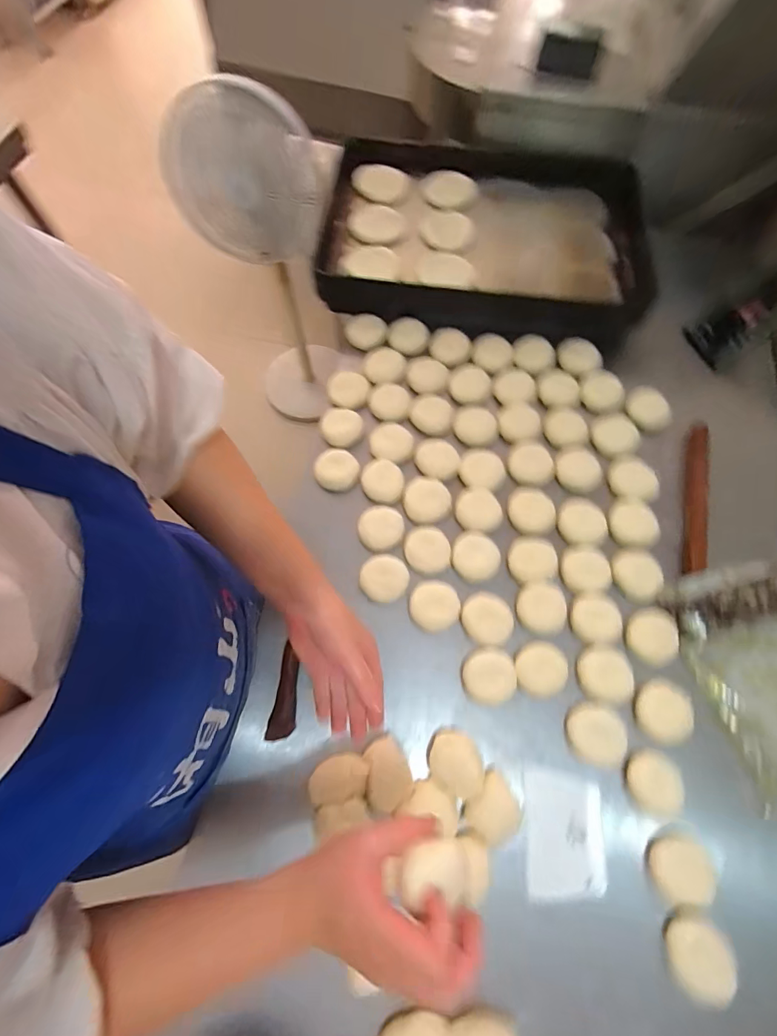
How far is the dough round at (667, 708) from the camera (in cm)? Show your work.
Edges: (664, 679), (664, 745)
Physical span: about 8.5 cm
Span in pixels = 745 - 679 = 66 px
Focal length: about 420 px
Depth = focal length * physical span / span in pixels = 420 * 8.5 / 66 = 54.1 cm
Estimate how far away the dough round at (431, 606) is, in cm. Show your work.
Edges: (434, 580), (434, 633)
Physical span: about 7.4 cm
Span in pixels = 633 - 580 = 53 px
Depth = focal length * physical span / span in pixels = 420 * 7.4 / 53 = 58.6 cm
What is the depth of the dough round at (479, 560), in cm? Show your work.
Edges: (476, 532), (476, 583)
Physical span: about 7.5 cm
Span in pixels = 583 - 532 = 51 px
Depth = focal length * physical span / span in pixels = 420 * 7.5 / 51 = 61.8 cm
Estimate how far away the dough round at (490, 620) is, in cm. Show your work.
Edges: (487, 593), (487, 646)
Physical span: about 7.4 cm
Span in pixels = 646 - 593 = 53 px
Depth = focal length * physical span / span in pixels = 420 * 7.4 / 53 = 58.6 cm
